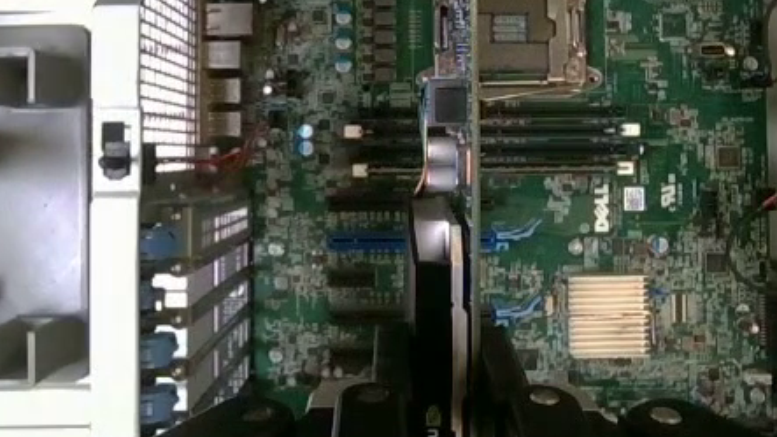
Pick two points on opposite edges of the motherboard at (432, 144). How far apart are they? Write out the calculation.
True size ≈ 29.2 cm
Endpoints: (233, 146), (766, 143)
Size in pixels = √((766 - 233)² + (146 - 143)²) = 533 px
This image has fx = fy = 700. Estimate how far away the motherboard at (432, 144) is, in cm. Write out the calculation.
Distance from the camera = focal length × true size / size in pixels = 700 × 29.2 / 533 = 38.3 cm
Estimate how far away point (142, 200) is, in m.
0.24
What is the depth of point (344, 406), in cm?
11.2
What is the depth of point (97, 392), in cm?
23.1
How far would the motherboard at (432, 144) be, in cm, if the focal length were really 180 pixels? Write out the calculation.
Distance from the camera = focal length × true size / size in pixels = 180 × 29.2 / 533 = 9.9 cm
